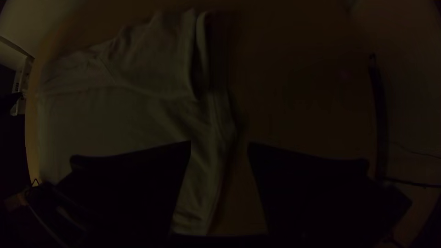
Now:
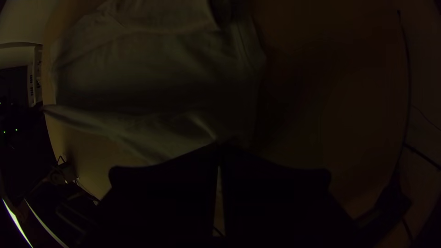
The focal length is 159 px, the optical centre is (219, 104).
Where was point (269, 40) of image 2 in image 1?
[241, 112]
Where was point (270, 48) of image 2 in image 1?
[241, 119]
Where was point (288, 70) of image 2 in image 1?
[256, 139]
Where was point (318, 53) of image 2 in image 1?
[284, 122]
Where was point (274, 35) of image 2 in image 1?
[246, 107]
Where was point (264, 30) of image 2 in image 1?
[238, 103]
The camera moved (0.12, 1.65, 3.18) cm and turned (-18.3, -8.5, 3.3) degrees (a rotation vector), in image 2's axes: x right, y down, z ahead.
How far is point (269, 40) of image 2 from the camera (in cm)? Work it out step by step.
Same point in image 1: (241, 112)
Lens distortion: too large to triangulate
Depth by eye: about 17.0 cm
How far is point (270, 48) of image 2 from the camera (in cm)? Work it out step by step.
Same point in image 1: (241, 119)
Lens distortion: too large to triangulate
Depth by eye: about 17.2 cm
